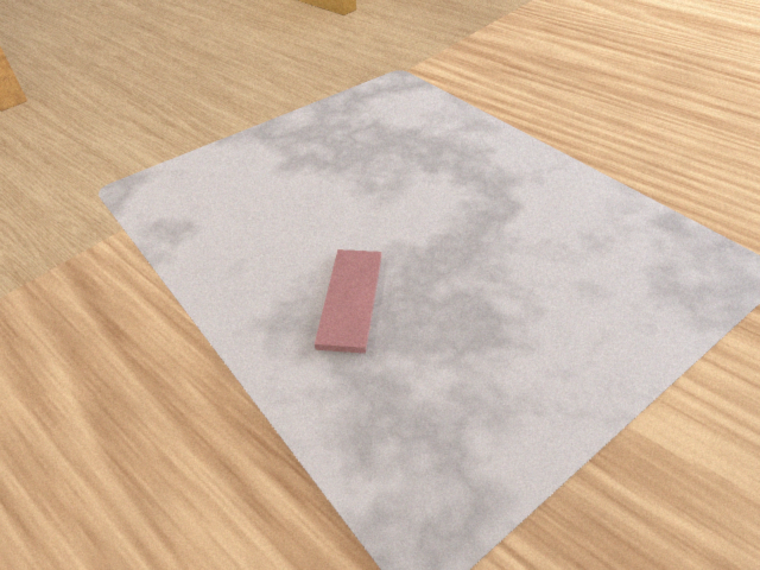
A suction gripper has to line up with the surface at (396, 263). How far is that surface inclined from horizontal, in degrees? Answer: 0°
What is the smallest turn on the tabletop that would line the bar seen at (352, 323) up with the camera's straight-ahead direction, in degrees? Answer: 9°
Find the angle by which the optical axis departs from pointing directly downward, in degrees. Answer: 45°
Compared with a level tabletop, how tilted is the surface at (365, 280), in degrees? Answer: 0°
